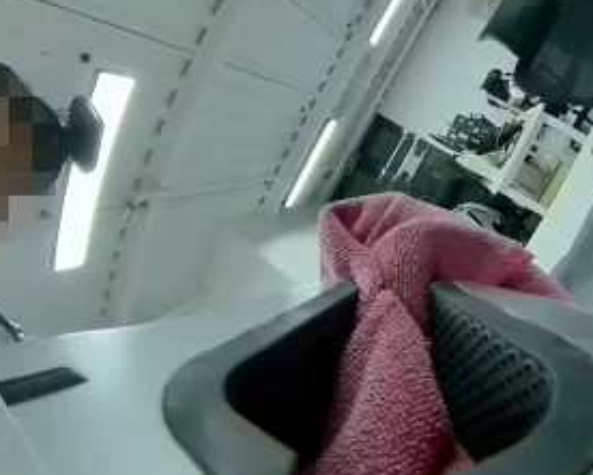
Operator: quick q: pixel (542, 248) under 1 m from the cam? (yes/no)
Robot: yes
Operator: Would you say pixel (261, 5) lies more than 1.4 m from where the camera is? (yes/no)
Robot: yes
Operator: Is pixel (248, 183) in excess of 2 m from the lens? (yes/no)
Robot: yes
Operator: Depth reading at pixel (252, 267)? [meters]
Robot: 3.95 m
